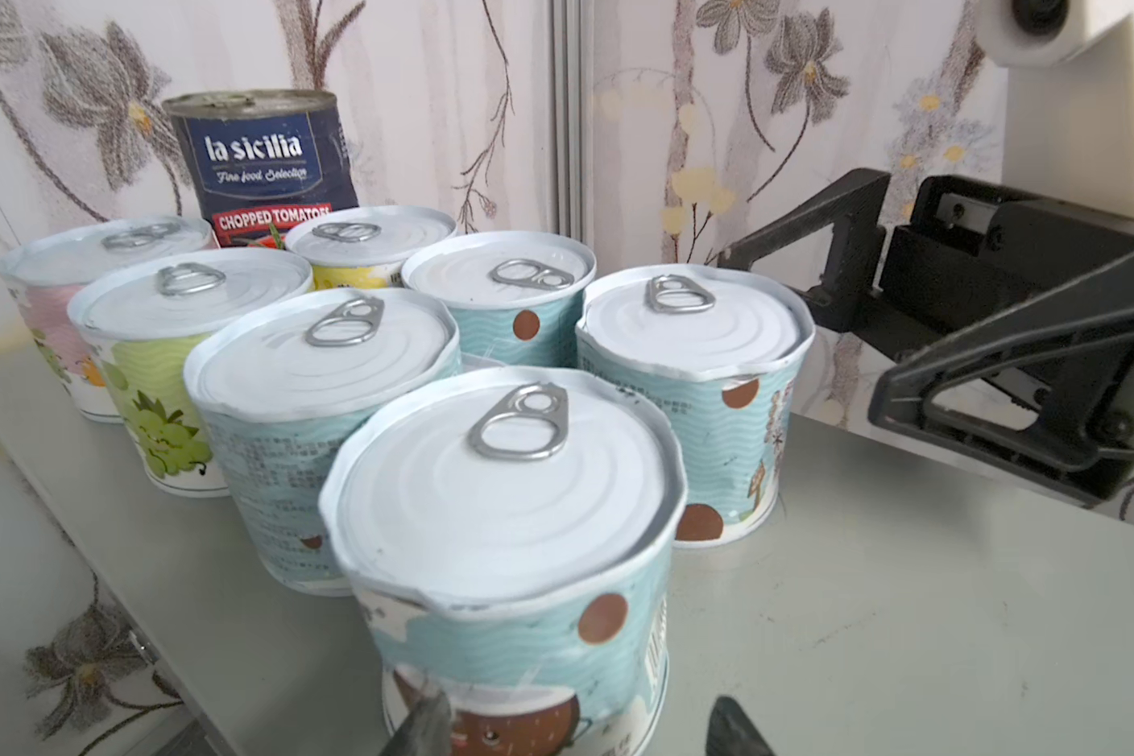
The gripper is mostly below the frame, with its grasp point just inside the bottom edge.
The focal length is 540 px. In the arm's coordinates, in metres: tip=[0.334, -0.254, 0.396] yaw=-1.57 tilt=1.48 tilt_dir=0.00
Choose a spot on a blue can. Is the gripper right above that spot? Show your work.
Blue can: pixel (262, 141)
Going straight down, the gripper lands at: (567, 715)
Error right in the image ≈ -0.132 m
Error up in the image ≈ 0.205 m
Image right, in the arm's axes = (cos(yaw), sin(yaw)) = (cos(-1.57), sin(-1.57)) = (0.001, -1.000)
Image up, in the arm's axes = (-sin(yaw), cos(yaw)) = (1.000, 0.001)
Move = error right × image right + error up × image up = -0.132 × (0.001, -1.000) + 0.205 × (1.000, 0.001) = (0.205, 0.132) m
Target = tip + move = (0.334, -0.254) + (0.205, 0.132) = (0.539, -0.122) m
Distance to move = √(0.205² + 0.132²) = 0.244 m
Lined up (within 0.02 m)? 0.244 ≥ 0.02, so no
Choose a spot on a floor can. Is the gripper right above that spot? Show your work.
Floor can: pixel (697, 336)
Going straight down, the gripper lands at: (567, 715)
Error right in the image ≈ 0.039 m
Error up in the image ≈ 0.092 m
Image right, in the arm's axes = (cos(yaw), sin(yaw)) = (cos(-1.57), sin(-1.57)) = (0.001, -1.000)
Image up, in the arm's axes = (-sin(yaw), cos(yaw)) = (1.000, 0.001)
Move = error right × image right + error up × image up = 0.039 × (0.001, -1.000) + 0.092 × (1.000, 0.001) = (0.092, -0.039) m
Target = tip + move = (0.334, -0.254) + (0.092, -0.039) = (0.426, -0.293) m
Distance to move = √(0.092² + (-0.039)²) = 0.100 m
Lined up (within 0.02 m)? 0.100 ≥ 0.02, so no
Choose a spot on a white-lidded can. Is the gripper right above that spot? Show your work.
White-lidded can: pixel (503, 493)
Going straight down, the gripper lands at: (567, 715)
Error right in the image ≈ -0.012 m
Error up in the image ≈ 0.028 m
Image right, in the arm's axes = (cos(yaw), sin(yaw)) = (cos(-1.57), sin(-1.57)) = (0.001, -1.000)
Image up, in the arm's axes = (-sin(yaw), cos(yaw)) = (1.000, 0.001)
Move = error right × image right + error up × image up = -0.012 × (0.001, -1.000) + 0.028 × (1.000, 0.001) = (0.028, 0.012) m
Target = tip + move = (0.334, -0.254) + (0.028, 0.012) = (0.362, -0.242) m
Distance to move = √(0.028² + 0.012²) = 0.030 m
Lined up (within 0.02 m)? 0.030 ≥ 0.02, so no
